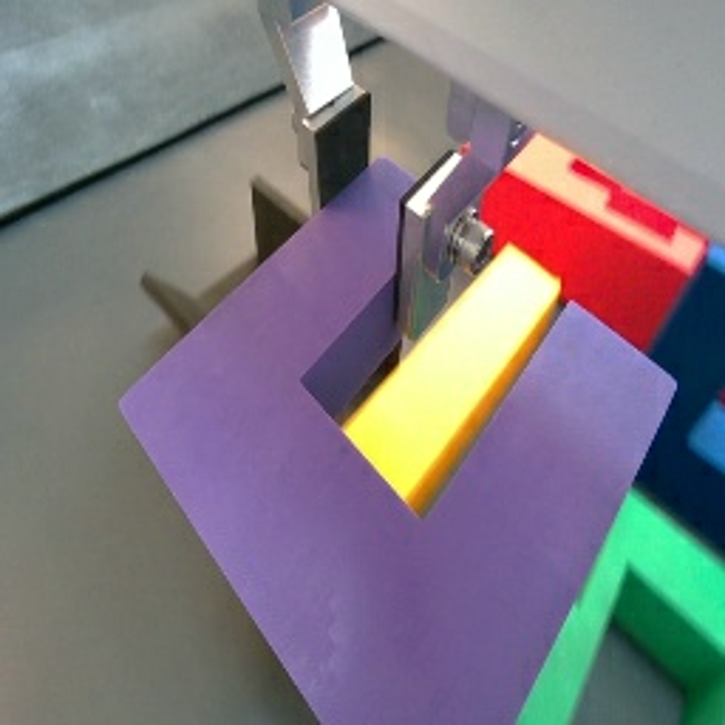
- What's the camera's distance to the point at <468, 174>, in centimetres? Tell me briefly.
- The distance between the lens and the point at <468, 174> is 12.3 cm.
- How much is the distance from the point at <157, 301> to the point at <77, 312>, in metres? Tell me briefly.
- The point at <157, 301> and the point at <77, 312> sit about 0.081 m from each other.
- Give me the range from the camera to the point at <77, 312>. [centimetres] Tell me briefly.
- The point at <77, 312> lies at roughly 27.6 cm from the camera.
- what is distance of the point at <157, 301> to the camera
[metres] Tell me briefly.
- From the lens, the point at <157, 301> is about 0.235 m away.
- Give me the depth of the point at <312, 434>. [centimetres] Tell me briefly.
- The point at <312, 434> lies at roughly 11.3 cm from the camera.
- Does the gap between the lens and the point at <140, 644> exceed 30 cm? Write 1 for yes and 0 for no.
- 0
